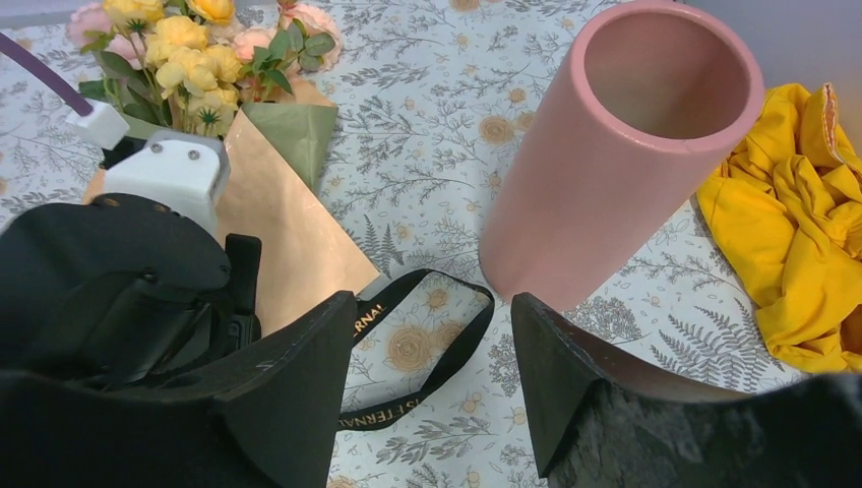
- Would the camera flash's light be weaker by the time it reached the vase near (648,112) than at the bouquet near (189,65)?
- no
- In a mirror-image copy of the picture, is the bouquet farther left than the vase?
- no
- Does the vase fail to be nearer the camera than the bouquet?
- no
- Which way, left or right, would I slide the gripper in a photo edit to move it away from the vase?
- left
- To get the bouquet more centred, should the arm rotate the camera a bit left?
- yes
